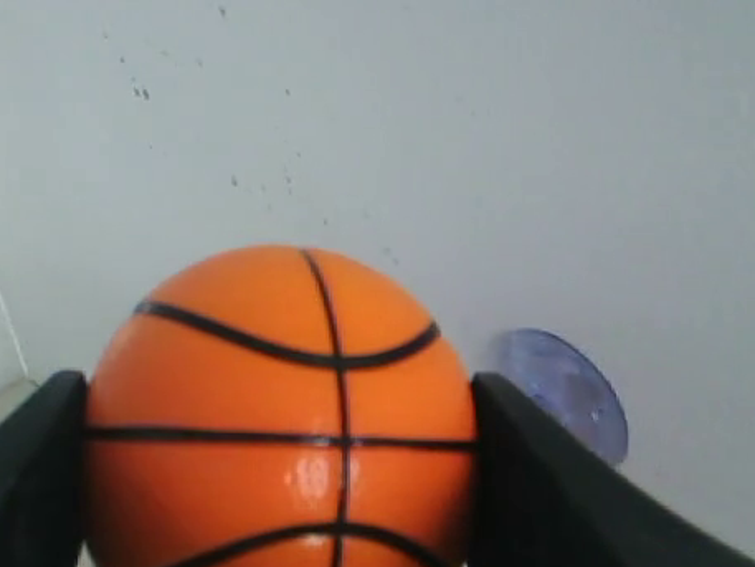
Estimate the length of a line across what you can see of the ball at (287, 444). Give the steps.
True span ≈ 5.0 cm
Endpoints: (86, 444), (474, 444)
Apparent span = 474 - 86 = 388 px
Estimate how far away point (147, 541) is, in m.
0.095
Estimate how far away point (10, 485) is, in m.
0.084
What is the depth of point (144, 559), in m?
0.095
